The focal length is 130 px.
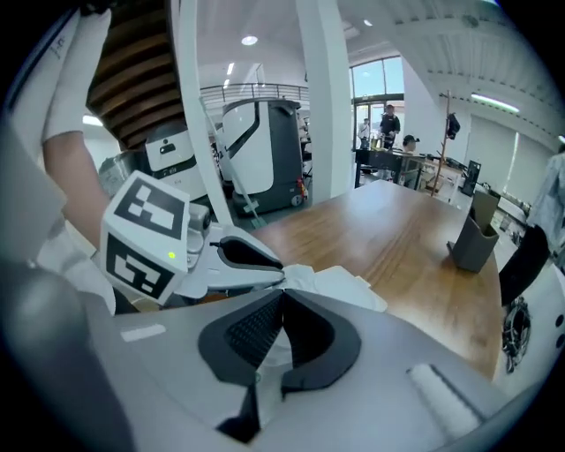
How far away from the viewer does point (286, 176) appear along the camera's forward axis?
121.3 centimetres

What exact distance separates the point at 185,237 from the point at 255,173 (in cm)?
113.7

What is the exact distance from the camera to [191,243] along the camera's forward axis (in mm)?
104

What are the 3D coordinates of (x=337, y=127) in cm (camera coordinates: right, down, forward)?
(35.2, -65.3, 74.6)

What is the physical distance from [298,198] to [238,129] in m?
0.850

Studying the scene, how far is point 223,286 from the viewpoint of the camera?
0.115 m

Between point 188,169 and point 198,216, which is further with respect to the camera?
point 188,169

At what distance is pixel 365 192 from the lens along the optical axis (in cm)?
51.6

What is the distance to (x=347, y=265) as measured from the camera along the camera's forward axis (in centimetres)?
23.4

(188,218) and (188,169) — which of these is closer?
(188,218)

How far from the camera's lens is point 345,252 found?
0.262m

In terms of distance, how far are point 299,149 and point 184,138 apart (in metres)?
1.126

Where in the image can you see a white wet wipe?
(302, 276)

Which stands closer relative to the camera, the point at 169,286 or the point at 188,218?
the point at 169,286

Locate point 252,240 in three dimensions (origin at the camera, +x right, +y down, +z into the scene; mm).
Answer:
(-46, 23, 185)

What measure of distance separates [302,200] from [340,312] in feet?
4.474

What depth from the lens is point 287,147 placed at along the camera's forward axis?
43.14 inches

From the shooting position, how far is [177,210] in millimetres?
93
